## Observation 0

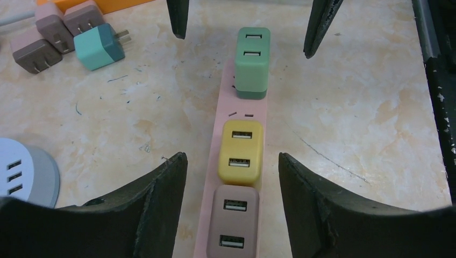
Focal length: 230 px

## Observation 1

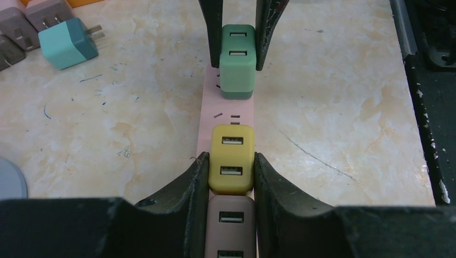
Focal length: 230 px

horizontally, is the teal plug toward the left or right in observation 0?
Left
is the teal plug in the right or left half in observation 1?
Left
